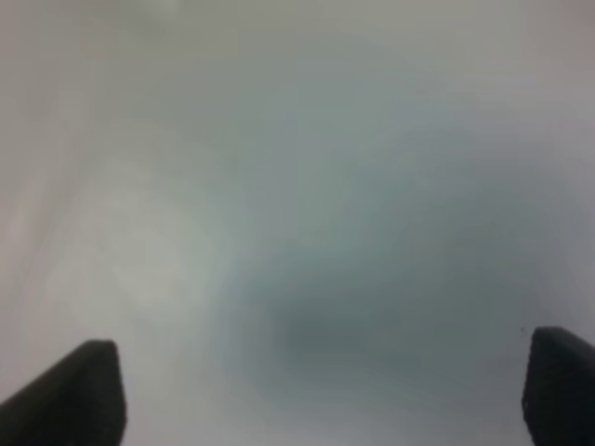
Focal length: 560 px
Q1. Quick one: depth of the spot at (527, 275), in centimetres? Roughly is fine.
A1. Estimated at 26 centimetres.

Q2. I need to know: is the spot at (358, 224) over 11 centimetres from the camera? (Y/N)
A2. Y.

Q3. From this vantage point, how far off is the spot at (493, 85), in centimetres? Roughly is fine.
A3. It's about 26 centimetres away.

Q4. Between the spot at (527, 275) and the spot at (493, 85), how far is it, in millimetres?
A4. Somewhere around 89 millimetres.

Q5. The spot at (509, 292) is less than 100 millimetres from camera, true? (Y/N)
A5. N.

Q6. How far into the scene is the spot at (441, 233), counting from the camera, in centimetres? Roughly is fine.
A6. Looks like 26 centimetres.

